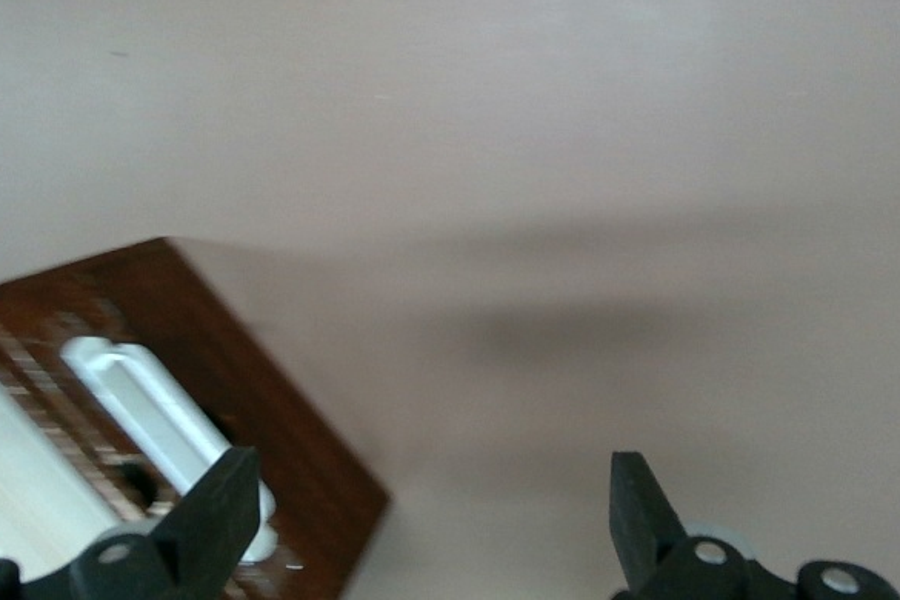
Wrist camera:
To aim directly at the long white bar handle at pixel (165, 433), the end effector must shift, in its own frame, down.
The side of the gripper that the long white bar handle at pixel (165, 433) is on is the left.
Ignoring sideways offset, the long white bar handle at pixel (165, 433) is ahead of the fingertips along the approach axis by 25.2 cm.
